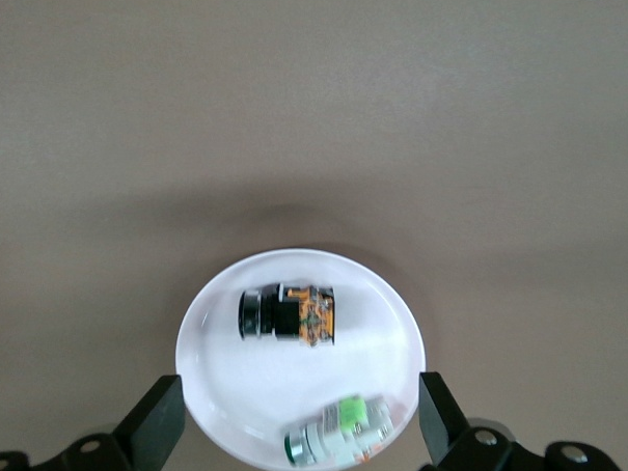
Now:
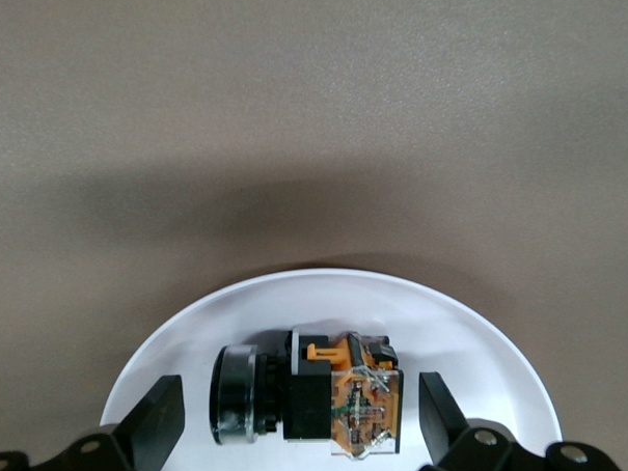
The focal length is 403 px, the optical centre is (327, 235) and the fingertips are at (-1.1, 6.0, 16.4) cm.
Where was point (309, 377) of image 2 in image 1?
[287, 303]
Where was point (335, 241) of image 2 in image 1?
[304, 234]
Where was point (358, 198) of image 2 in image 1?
[316, 212]
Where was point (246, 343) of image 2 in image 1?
[256, 290]
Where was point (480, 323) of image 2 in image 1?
[381, 282]
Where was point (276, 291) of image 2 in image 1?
[272, 261]
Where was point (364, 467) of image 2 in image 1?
[317, 352]
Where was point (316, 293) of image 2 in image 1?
[293, 263]
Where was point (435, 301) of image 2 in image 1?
[358, 269]
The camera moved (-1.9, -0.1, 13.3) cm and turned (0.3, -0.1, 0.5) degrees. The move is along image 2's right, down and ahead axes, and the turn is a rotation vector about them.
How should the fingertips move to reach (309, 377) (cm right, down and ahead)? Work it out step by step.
Match in image 1: (287, 303)
Lens distortion: small
With the camera's turn undone = (287, 303) rotated by (-0.3, 0.1, -0.5) degrees = (288, 306)
Parallax in y = 306 − 377 = -71 px
Pixels from centre = 306 − 235 = 71 px
Depth = (focal length × move down − pixels from centre × move ahead) ÷ parallax = (403 × (-0.1) − 71 × 13.3) ÷ (-71) = (-40.3 − 944.3) ÷ (-71) = -984.6 ÷ (-71) = 13.9 cm
Right of the camera = (x − centre x) × depth ÷ focal length = (309 − 327) × 13.9 ÷ 403 = -0.6 cm
Down from the camera = (y − centre y) × depth ÷ focal length = (377 − 235) × 13.9 ÷ 403 = 4.9 cm
Offset = (right, down, depth) − fingertips = (-0.6, 4.9, 13.9) − (-1.1, 6.0, 16.4) = (0.5, -1.1, -2.5) cm
Is that point where the fingertips would close? maybe
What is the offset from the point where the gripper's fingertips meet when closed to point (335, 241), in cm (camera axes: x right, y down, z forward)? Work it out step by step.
Match in image 1: (304, 234)
Lens distortion: small
With the camera's turn undone = (304, 234) rotated by (-0.3, 0.1, -0.5) degrees = (305, 236)
Parallax in x = 305 − 335 = -30 px
Pixels from centre = 305 − 327 = -22 px
Depth = (focal length × move right − pixels from centre × move ahead) ÷ parallax = (403 × (-1.9) − (-22) × 13.3) ÷ (-30) = (-765.7 − (-292.6)) ÷ (-30) = -473.1 ÷ (-30) = 15.8 cm
Right of the camera = (x − centre x) × depth ÷ focal length = (335 − 327) × 15.8 ÷ 403 = 0.3 cm
Down from the camera = (y − centre y) × depth ÷ focal length = (241 − 235) × 15.8 ÷ 403 = 0.2 cm
Offset = (right, down, depth) − fingertips = (0.3, 0.2, 15.8) − (-1.1, 6.0, 16.4) = (1.4, -5.8, -0.6) cm
Is that point where the fingertips would close? no
